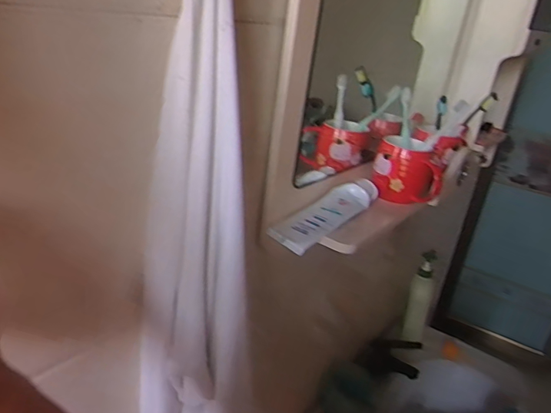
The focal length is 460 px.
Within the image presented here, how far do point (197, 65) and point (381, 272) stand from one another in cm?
104.5

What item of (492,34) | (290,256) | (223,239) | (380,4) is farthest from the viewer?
(290,256)

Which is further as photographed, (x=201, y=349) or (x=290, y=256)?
(x=290, y=256)

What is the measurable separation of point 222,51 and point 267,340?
139.8 centimetres

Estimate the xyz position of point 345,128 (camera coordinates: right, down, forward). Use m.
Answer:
(0.118, -0.132, 0.791)

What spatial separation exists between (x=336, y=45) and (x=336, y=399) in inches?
30.45

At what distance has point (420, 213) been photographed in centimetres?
130.9

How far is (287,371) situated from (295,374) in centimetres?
5.0

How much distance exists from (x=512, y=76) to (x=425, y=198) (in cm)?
57.0

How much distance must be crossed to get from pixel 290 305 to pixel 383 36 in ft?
3.071

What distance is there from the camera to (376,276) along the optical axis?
1.318 m

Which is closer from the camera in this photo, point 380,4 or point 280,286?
point 380,4

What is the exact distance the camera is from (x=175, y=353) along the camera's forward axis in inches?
18.35

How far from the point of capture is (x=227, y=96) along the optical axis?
39.0cm

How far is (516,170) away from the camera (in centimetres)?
214.8

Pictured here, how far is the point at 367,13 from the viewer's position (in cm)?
102.9

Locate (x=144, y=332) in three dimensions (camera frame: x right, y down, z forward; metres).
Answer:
(-0.133, 0.129, 0.471)

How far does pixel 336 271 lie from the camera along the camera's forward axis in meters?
1.455

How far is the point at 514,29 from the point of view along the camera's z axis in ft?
2.908

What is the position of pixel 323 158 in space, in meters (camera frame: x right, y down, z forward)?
(0.080, -0.080, 0.772)

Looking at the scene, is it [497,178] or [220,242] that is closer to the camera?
[220,242]

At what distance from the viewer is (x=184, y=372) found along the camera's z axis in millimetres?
470

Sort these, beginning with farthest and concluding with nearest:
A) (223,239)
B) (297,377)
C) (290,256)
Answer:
(290,256) > (297,377) > (223,239)
